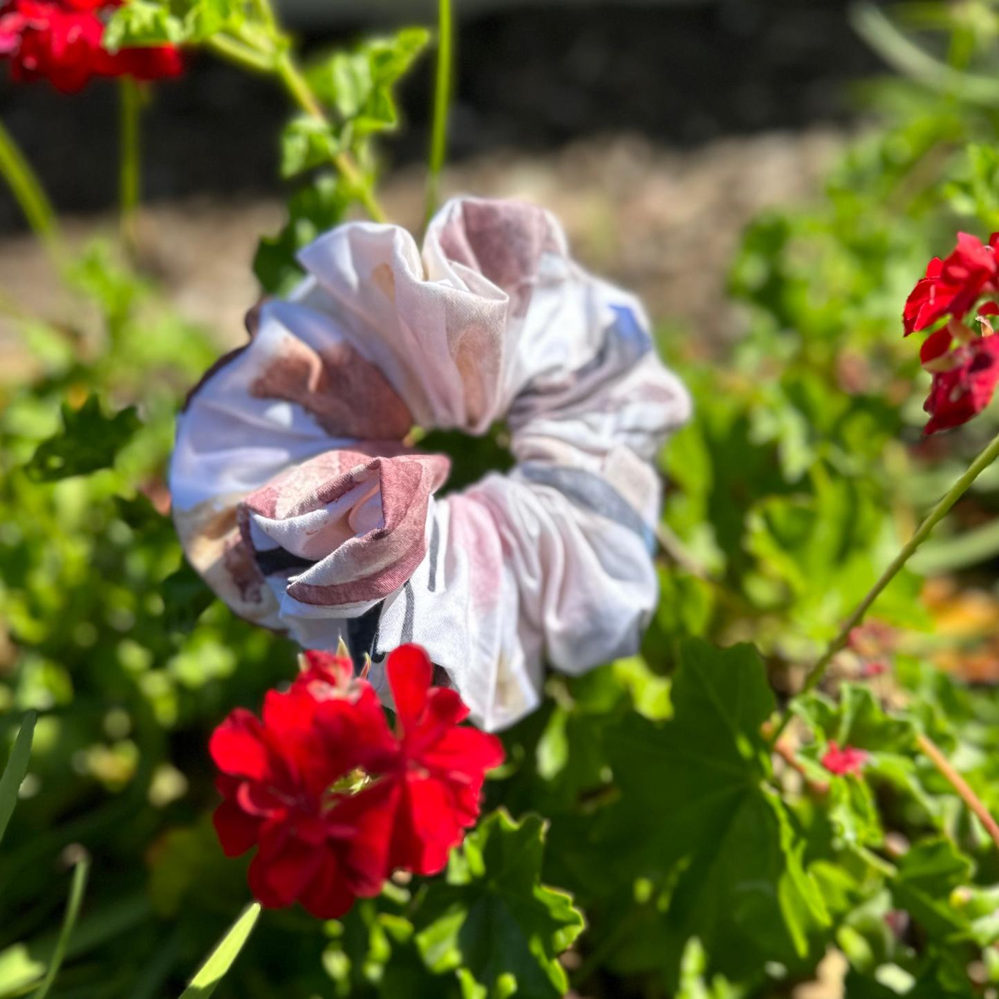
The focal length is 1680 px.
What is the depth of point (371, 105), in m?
0.40
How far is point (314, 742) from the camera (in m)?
0.31
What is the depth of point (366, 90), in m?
0.41
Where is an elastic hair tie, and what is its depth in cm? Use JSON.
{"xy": [370, 493], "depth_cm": 34.2}
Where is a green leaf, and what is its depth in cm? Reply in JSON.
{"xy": [711, 817], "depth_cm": 39.4}
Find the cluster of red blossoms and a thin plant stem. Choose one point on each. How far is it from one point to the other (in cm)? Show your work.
Cluster of red blossoms: at (348, 781), depth ≈ 32.6 cm
Thin plant stem: at (129, 158), depth ≈ 48.9 cm
Difference across the image ≈ 17.3 cm
Depth difference = 48.9 − 32.6 = 16.3 cm
Straight-line distance = √(difference across the image² + depth difference²) = √(17.3² + 16.3²) = 23.8 cm
